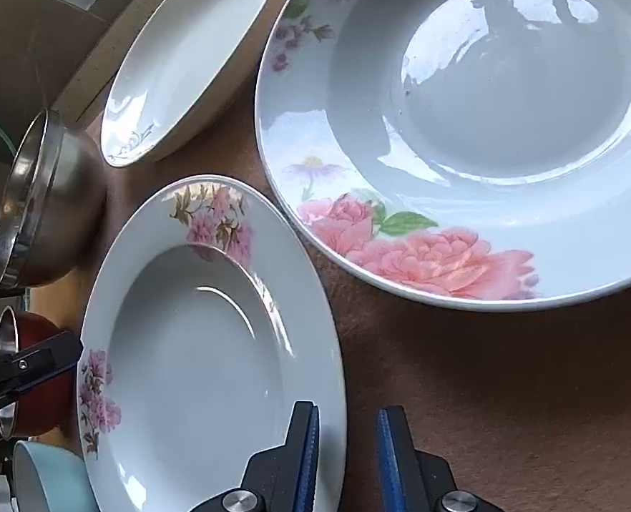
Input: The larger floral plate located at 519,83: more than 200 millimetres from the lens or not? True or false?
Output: false
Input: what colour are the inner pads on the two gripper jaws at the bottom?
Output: blue on black jaws
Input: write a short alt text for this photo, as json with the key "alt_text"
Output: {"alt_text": "floral-patterned plates and several bowls on a brown surface, with black gripper jaws in the foreground"}
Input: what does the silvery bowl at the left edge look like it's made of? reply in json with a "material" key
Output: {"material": "metal"}
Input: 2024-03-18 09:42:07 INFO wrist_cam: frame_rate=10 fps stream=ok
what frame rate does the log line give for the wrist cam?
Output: the log line gives a frame rate of 10 fps.
